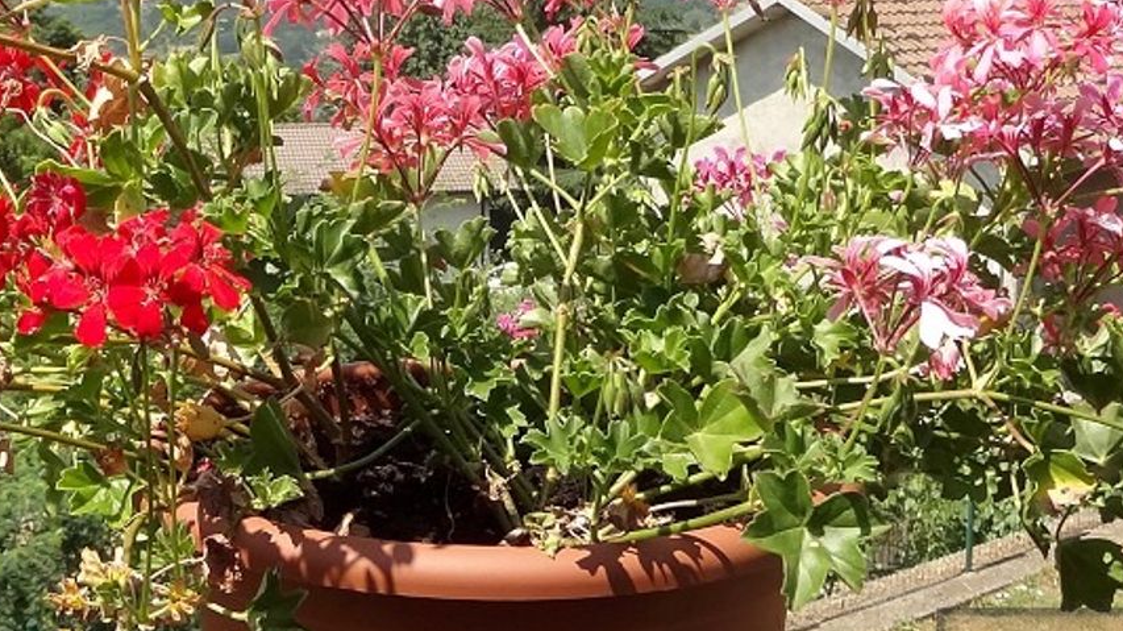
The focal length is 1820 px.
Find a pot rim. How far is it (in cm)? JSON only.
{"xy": [493, 564], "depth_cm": 92.8}
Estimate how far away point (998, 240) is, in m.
1.042
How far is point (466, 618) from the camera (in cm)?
93.6
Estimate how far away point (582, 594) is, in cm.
92.8
